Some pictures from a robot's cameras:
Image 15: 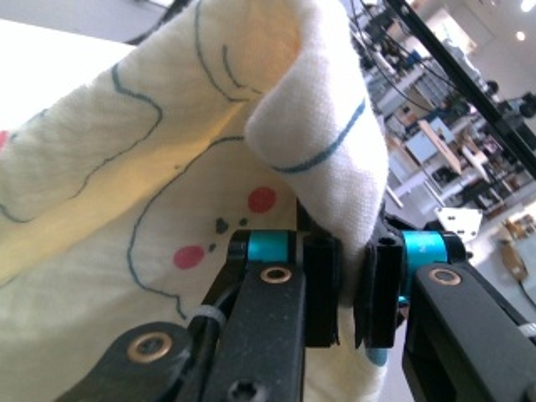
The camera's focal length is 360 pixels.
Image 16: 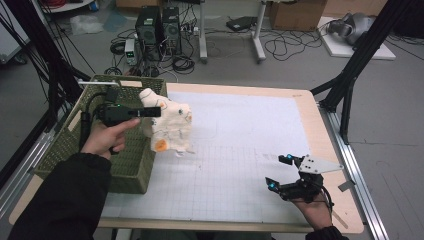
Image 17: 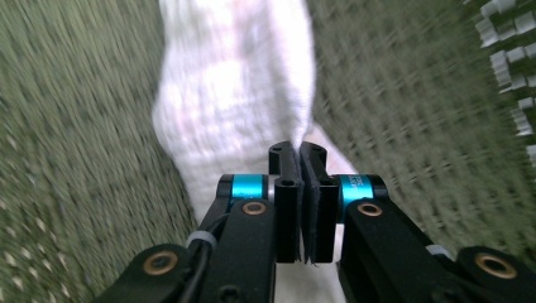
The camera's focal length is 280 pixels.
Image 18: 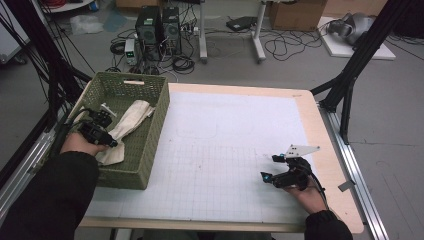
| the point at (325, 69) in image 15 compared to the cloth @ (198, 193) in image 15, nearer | the point at (325, 69) in image 15 |
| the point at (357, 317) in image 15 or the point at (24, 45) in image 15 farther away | the point at (24, 45) in image 15 |
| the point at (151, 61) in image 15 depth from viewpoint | 3.9 inches |
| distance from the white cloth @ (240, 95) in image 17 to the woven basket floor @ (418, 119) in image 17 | 3.8 inches |
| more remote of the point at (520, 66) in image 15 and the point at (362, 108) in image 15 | the point at (520, 66) in image 15 |
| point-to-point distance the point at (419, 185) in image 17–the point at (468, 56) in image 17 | 2.9 inches |
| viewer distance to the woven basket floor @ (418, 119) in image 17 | 5.9 inches |
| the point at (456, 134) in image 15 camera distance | 156.3 inches |
